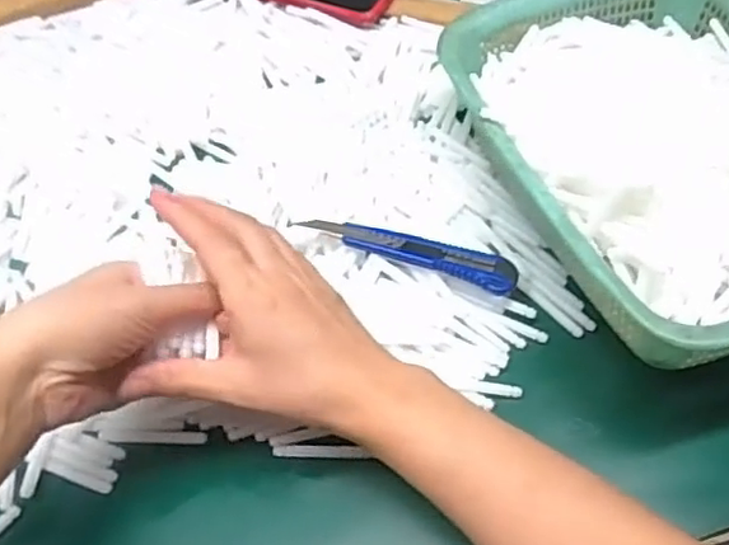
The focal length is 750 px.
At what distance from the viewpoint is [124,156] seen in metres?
0.560

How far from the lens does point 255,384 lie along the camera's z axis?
0.367 metres

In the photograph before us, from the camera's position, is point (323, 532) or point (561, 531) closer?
point (561, 531)

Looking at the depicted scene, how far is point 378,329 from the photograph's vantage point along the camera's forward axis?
17.60 inches

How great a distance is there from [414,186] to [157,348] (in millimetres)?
210

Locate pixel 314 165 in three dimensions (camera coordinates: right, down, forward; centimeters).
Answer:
(-3.1, -7.2, 53.3)

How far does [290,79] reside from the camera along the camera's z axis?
591mm

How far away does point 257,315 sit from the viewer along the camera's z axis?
36.6 cm

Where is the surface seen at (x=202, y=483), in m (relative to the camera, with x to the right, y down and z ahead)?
(-0.087, 0.117, 0.418)

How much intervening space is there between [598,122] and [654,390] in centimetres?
16.8

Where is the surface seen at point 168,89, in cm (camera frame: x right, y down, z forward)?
(-13.9, -13.1, 58.6)

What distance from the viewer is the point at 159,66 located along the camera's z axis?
1.973 ft

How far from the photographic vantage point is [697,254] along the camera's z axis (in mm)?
400

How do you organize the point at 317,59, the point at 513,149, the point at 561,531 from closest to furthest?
the point at 561,531 < the point at 513,149 < the point at 317,59

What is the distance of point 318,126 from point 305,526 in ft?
0.947

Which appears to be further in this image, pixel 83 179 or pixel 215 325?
pixel 83 179

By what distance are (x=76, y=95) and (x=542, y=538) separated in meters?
0.466

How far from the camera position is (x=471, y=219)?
497 millimetres

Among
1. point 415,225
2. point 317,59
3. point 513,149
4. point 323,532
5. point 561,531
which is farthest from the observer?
point 317,59

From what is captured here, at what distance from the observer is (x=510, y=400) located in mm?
418

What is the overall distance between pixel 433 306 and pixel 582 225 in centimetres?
10.2

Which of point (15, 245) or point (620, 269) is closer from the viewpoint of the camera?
point (620, 269)

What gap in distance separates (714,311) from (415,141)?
0.791 feet
